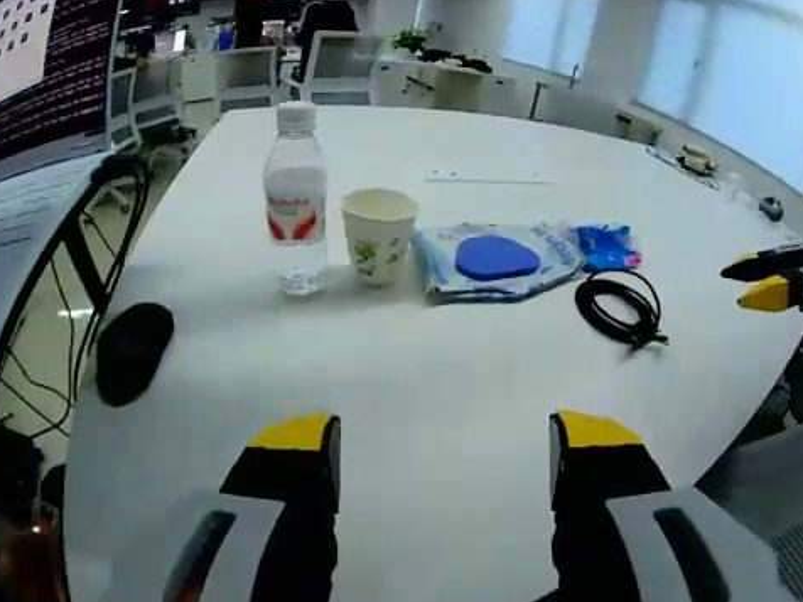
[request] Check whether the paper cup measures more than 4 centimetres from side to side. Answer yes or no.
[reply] Yes.
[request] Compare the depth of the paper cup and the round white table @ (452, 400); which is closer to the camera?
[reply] The round white table.
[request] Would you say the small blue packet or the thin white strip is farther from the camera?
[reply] The thin white strip.
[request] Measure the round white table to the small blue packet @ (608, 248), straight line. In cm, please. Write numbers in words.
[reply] Thirty-six centimetres.
